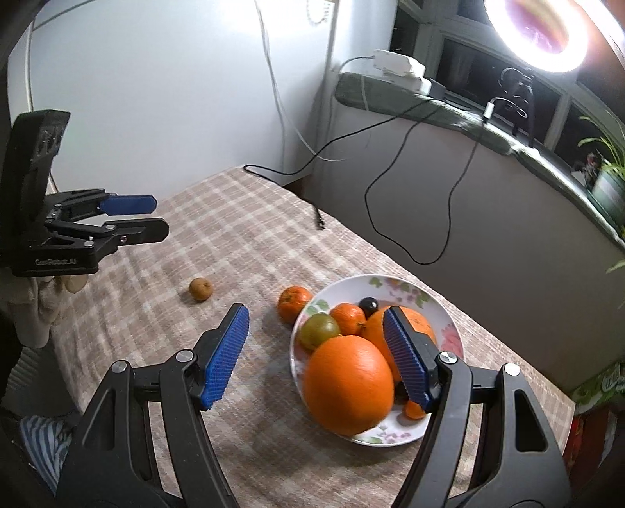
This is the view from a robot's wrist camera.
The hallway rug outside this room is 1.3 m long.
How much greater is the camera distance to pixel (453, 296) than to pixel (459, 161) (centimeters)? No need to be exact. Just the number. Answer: 17
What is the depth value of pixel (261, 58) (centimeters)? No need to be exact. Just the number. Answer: 36
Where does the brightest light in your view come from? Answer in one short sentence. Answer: It comes from a glowing ring light at the top right, by the window.
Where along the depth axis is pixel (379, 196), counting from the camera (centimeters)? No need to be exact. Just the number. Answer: 59
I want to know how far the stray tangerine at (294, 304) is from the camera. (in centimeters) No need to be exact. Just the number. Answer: 23
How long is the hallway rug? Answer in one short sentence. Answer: The hallway rug is 1.3 m long.
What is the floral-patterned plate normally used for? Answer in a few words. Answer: Holding or serving food
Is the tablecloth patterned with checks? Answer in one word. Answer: Yes
